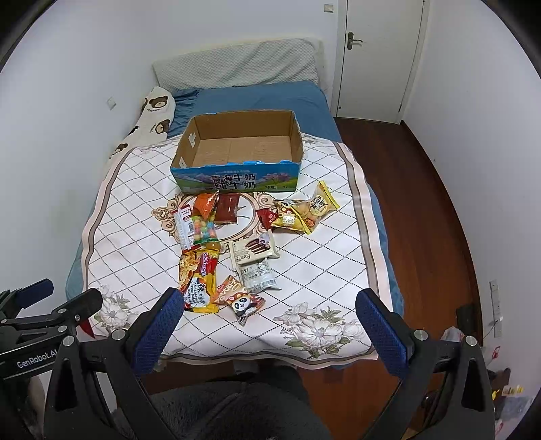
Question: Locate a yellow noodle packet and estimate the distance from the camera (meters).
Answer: column 200, row 278, 0.494 m

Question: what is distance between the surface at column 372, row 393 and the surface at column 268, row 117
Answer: Around 1.558 m.

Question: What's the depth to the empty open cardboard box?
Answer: Around 0.687 m.

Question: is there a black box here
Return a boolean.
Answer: False

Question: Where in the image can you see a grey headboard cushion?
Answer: column 237, row 64

